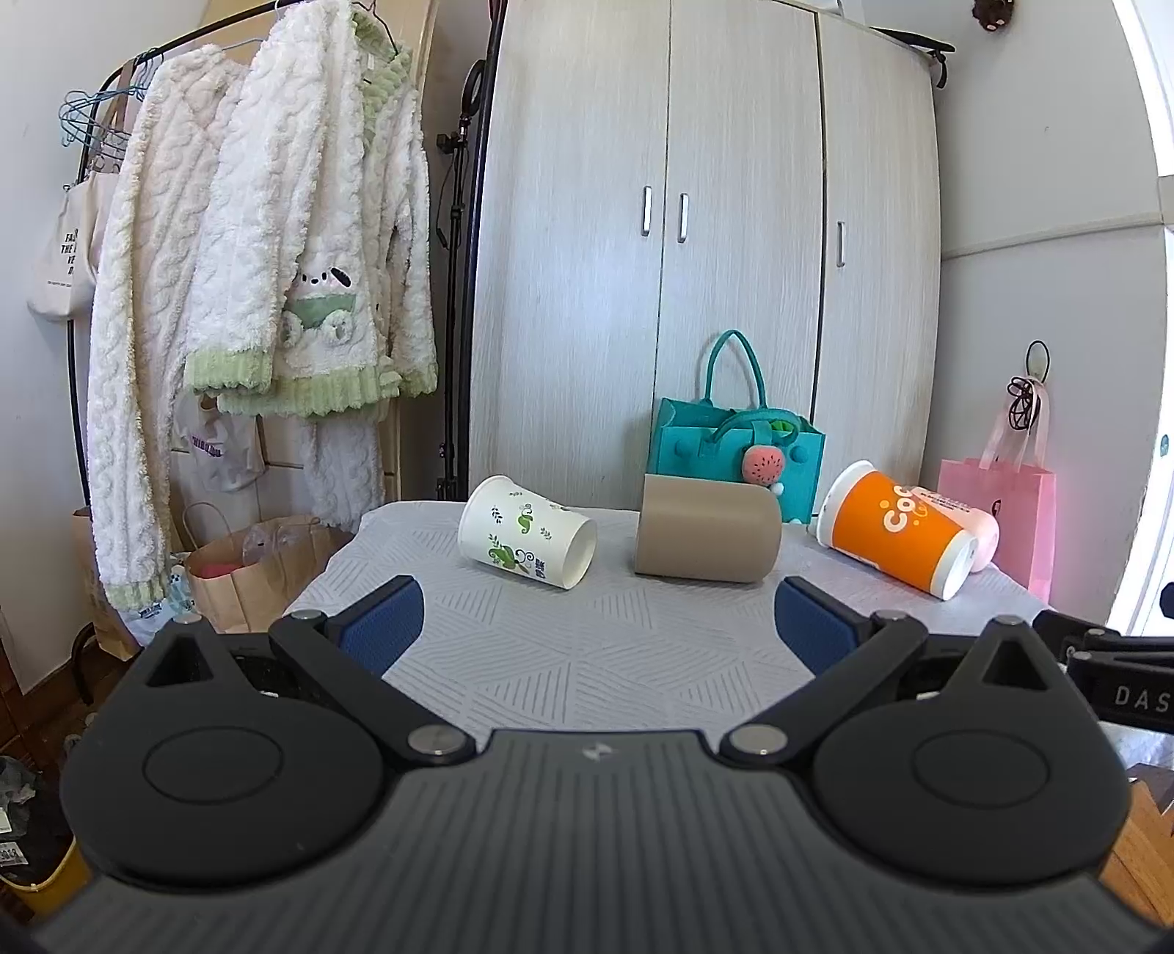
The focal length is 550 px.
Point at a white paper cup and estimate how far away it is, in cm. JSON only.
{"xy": [515, 531], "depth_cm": 36.0}
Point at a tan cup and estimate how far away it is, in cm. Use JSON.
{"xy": [719, 531], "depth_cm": 37.4}
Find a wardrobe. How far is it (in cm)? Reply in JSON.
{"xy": [695, 170], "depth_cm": 94.7}
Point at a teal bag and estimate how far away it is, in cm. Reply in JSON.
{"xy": [698, 439], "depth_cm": 85.4}
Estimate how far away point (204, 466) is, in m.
1.03
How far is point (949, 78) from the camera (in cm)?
89.6
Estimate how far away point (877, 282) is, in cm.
103.9
